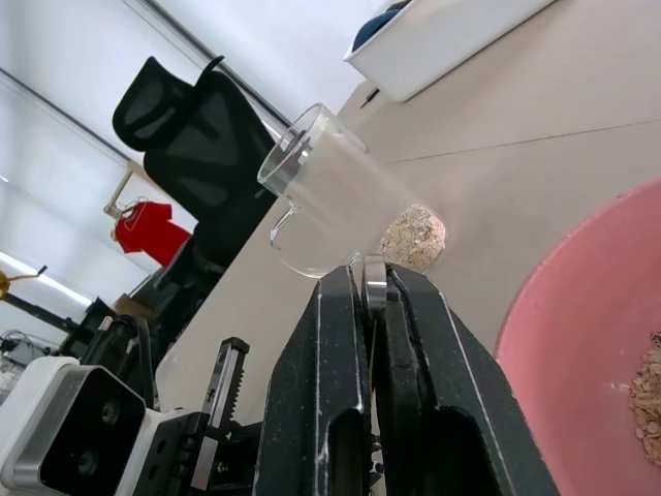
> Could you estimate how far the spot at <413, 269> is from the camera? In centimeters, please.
27.8cm
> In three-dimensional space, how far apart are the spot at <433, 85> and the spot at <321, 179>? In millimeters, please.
292mm
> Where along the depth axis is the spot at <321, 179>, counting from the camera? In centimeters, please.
24.2cm
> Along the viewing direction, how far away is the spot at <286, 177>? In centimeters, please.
24.1cm
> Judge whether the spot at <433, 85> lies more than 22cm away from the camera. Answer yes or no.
yes
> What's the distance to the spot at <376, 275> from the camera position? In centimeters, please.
7.7cm
